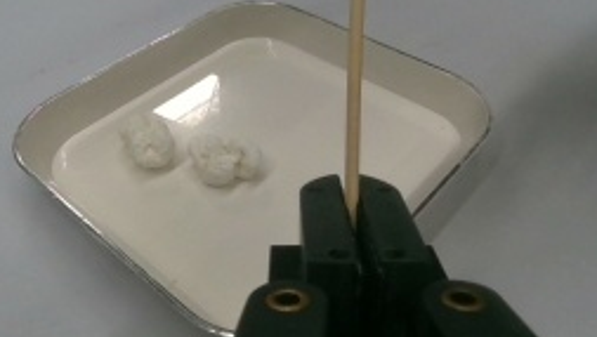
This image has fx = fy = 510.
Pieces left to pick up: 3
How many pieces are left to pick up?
3 pieces

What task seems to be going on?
Picking up white lumps with a stick

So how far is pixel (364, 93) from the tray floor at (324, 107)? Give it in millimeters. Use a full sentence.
As the crow flies, pixel (364, 93) to the tray floor at (324, 107) is 22 mm.

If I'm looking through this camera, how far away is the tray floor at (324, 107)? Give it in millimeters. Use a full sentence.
The camera sees the tray floor at (324, 107) at a depth of 234 mm.

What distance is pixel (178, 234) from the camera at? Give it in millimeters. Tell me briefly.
The range from the camera to pixel (178, 234) is 184 mm.

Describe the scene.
A black gripper holds a thin wooden stick upright in front of a shallow off-white tray with a metallic-looking rim. Soft-looking white lumps sit in the left part of the tray. The tray rests on a plain pale grey surface.

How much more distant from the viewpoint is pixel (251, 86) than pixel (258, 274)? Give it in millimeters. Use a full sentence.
The offset in depth of pixel (251, 86) relative to pixel (258, 274) is 74 mm.

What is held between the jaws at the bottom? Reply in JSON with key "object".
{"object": "thin wooden stick"}

